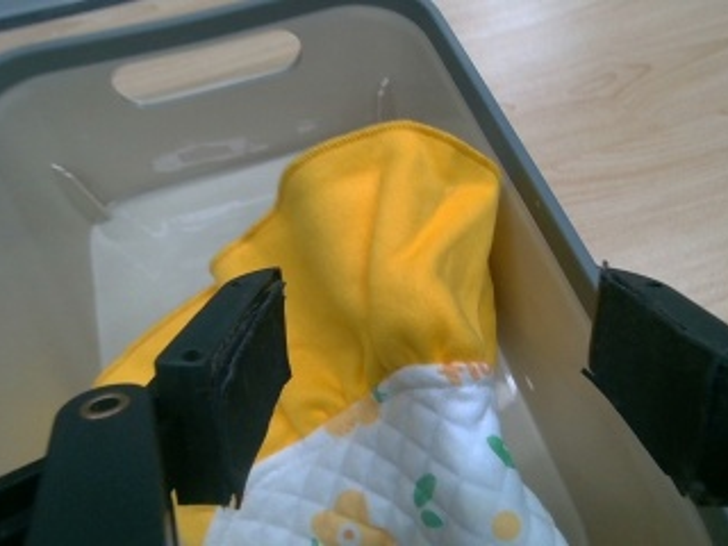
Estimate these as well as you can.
How far back from point [356, 476] is point [228, 253] along the optical axis? Tell me briefly. Answer: Just about 3.1 cm.
Where along the depth axis is point [647, 226], counting from the camera? Tell me briefly. Answer: Point [647, 226] sits about 25.2 cm away.
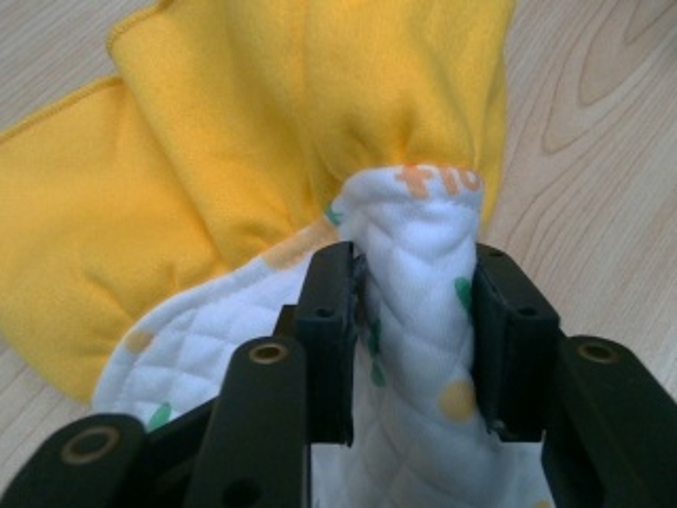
How far back from point [432, 312] is point [612, 89] along the optical axis? Tell me briefly. Answer: Just about 9.6 cm.
Where along the depth axis is point [568, 66], counting from the camera? Tell me briefly. Answer: Point [568, 66] sits about 18.5 cm away.
